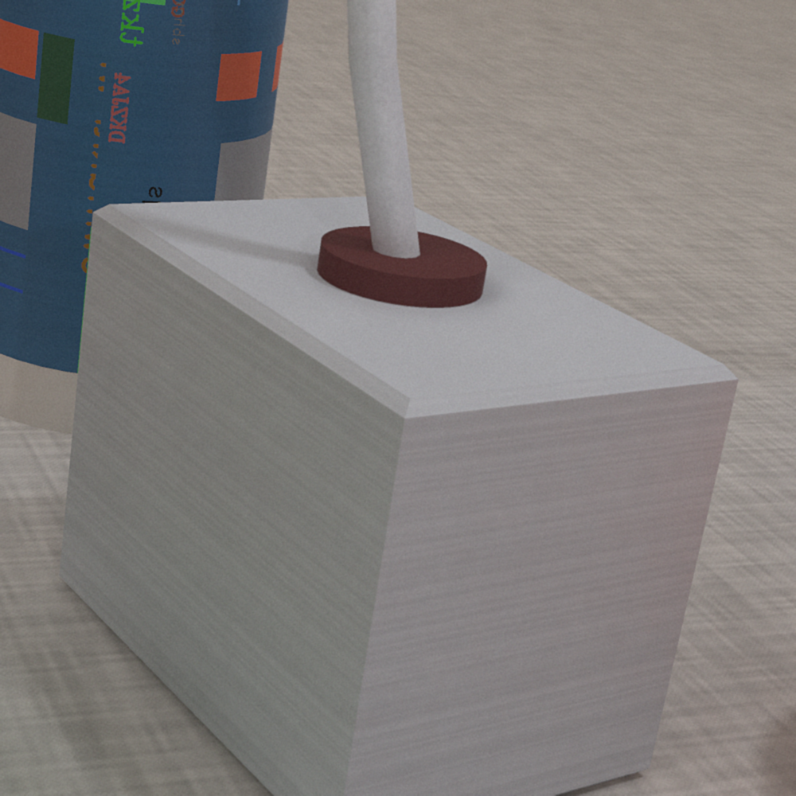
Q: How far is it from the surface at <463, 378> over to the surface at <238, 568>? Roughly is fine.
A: ~54mm
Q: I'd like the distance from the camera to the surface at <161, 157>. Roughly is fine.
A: ~399mm
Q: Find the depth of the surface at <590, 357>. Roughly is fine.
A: ~283mm
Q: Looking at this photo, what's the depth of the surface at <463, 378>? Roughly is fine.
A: ~266mm
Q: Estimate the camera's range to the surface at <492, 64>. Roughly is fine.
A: ~956mm
